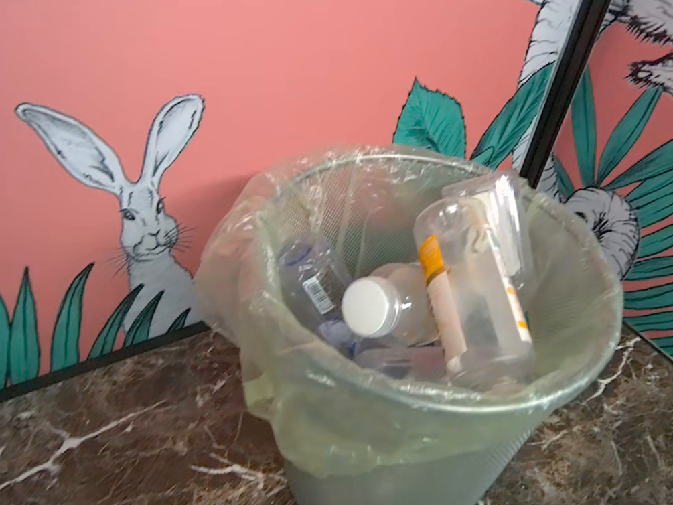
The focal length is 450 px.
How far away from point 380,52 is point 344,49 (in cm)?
5.3

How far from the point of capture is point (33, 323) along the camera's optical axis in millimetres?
536

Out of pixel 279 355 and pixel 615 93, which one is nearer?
pixel 279 355

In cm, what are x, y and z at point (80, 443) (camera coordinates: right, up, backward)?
(-27.5, -19.4, -48.9)

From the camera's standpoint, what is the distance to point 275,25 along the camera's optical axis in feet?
1.661

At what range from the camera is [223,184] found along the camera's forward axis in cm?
57.2

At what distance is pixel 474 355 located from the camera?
0.278 metres

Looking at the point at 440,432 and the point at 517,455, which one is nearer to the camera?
the point at 440,432

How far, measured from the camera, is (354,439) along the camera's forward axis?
255mm

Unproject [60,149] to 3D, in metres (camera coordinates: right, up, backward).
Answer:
(-0.267, 0.092, -0.463)

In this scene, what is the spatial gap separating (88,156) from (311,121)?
25.3 cm

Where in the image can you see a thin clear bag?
(230, 261)

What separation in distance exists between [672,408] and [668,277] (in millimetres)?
205

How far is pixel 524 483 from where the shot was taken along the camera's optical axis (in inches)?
18.99

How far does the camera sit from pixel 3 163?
446mm

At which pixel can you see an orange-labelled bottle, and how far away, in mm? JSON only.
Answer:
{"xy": [481, 288], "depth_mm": 297}

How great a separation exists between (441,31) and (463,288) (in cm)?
43.0

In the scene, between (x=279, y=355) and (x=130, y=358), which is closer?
(x=279, y=355)

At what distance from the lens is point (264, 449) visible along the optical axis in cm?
49.7
